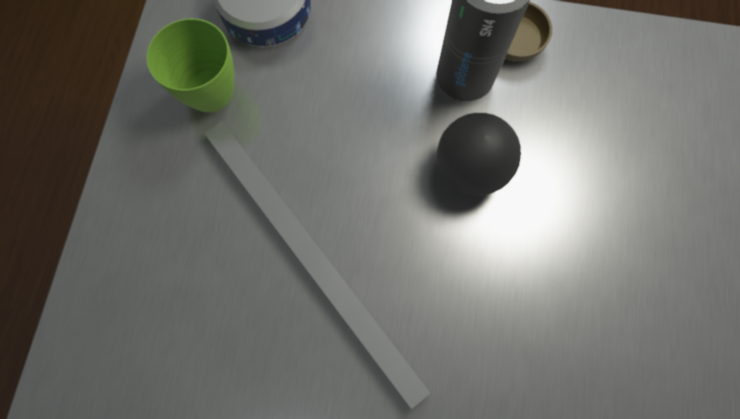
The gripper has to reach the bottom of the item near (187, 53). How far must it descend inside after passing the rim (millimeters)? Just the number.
59

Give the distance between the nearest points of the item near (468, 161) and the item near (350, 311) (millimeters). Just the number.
113

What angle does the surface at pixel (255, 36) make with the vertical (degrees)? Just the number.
0

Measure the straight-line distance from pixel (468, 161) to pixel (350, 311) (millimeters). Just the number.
146

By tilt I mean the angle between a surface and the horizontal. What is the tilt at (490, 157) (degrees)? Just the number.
26

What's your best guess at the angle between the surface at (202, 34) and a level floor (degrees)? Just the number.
83

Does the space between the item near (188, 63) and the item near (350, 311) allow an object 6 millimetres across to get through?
Yes.

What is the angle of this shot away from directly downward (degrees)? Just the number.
16

